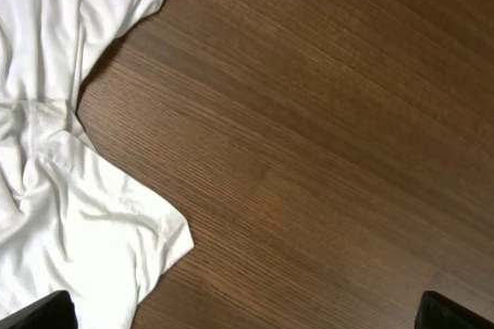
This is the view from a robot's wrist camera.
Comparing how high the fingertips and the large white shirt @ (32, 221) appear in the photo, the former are lower.
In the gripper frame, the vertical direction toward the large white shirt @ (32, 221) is down.
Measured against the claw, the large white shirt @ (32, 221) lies left.
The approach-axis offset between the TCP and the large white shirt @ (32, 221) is 4.4 inches.
